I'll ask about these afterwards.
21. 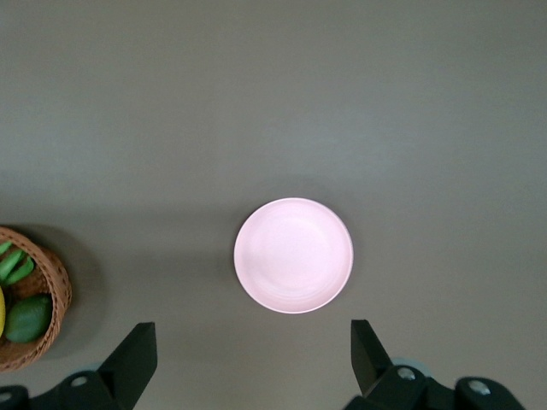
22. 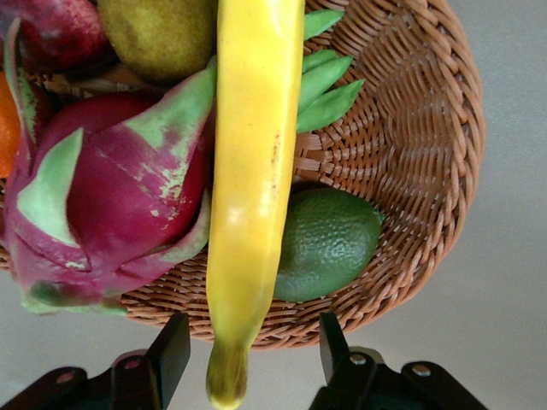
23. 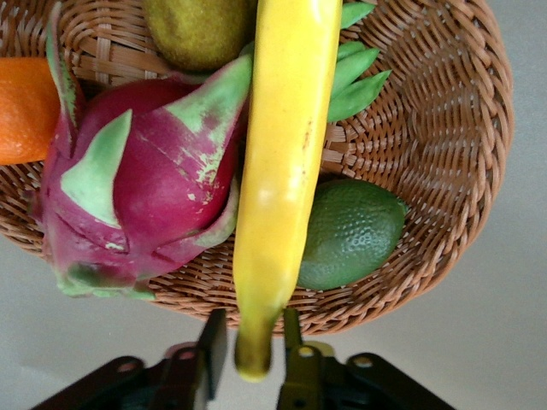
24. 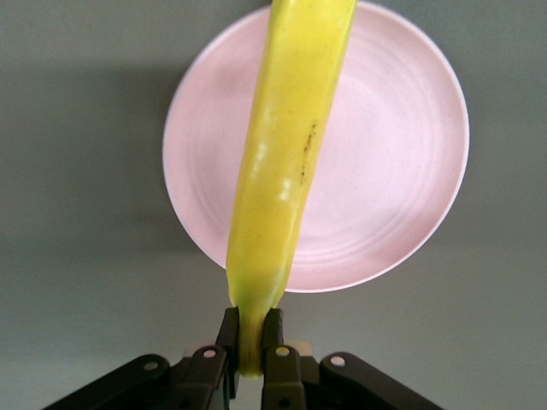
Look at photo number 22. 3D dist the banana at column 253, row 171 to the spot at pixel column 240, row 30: 5.9 cm
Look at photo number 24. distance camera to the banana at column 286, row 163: 13.6 cm
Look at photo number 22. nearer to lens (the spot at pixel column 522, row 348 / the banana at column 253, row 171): the banana at column 253, row 171
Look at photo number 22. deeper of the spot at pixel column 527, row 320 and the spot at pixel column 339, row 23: the spot at pixel column 527, row 320
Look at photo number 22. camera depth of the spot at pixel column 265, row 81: 14.3 cm
